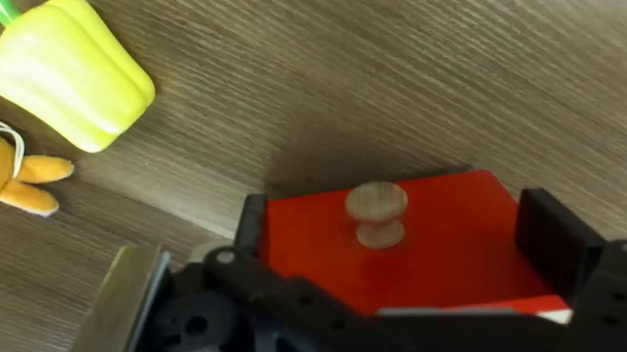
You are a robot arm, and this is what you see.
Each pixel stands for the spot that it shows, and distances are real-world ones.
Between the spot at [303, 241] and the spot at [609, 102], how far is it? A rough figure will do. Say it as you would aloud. Sixteen centimetres.
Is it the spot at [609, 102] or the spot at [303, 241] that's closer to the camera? The spot at [303, 241].
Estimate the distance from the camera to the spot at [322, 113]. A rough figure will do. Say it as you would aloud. Twenty-three centimetres.
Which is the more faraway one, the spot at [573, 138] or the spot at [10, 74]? The spot at [573, 138].
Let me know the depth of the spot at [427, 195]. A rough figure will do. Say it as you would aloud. Twenty-one centimetres.
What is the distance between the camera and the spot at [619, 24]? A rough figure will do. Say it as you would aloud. Twenty centimetres.
